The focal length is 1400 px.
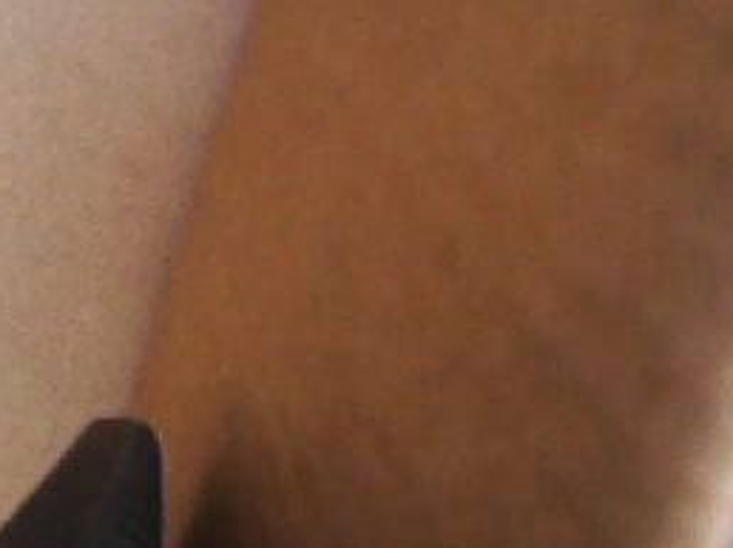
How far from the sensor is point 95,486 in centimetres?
10.4

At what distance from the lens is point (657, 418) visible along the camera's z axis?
0.067 meters

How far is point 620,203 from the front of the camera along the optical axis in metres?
0.073

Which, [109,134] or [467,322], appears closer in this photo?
[467,322]

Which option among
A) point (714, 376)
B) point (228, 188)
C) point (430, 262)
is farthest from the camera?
point (228, 188)

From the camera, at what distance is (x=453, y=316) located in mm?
88

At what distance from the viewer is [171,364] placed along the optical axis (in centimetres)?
15.4

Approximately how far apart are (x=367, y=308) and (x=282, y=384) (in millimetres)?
16

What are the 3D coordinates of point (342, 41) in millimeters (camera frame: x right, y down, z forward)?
(-2, -21, 122)

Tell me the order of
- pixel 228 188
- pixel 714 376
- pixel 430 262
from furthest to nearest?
pixel 228 188, pixel 430 262, pixel 714 376

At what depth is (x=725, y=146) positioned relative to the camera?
2.60 inches

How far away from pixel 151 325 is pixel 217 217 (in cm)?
2.6

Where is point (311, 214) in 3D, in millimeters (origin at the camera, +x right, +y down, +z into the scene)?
(-5, -5, 118)

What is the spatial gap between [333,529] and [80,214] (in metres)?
0.080

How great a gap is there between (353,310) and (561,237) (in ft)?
0.094

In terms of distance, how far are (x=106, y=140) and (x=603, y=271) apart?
0.336 ft

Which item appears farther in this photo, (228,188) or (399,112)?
(228,188)

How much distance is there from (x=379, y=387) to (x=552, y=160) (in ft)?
0.077

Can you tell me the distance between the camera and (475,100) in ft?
0.301

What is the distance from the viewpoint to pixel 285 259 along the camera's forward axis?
12.2cm

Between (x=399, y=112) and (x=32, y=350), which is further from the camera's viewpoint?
(x=32, y=350)

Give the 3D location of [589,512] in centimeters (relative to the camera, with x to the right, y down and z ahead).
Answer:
(1.1, 1.2, 7.1)

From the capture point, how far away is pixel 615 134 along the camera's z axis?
0.075 m
